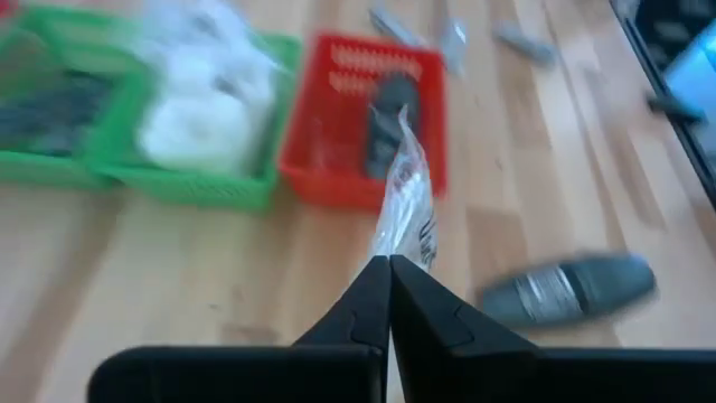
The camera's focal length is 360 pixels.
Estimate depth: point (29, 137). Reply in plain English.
Maybe 0.250 m.
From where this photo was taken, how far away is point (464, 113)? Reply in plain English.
The camera is 0.361 m from point (464, 113).
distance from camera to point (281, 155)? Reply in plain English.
0.241 m.
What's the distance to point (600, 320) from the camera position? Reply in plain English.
Around 0.238 m.
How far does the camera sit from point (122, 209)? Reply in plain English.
That's 0.272 m.
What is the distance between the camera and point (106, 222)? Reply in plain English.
The depth is 0.266 m.
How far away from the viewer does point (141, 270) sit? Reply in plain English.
I'd estimate 0.250 m.
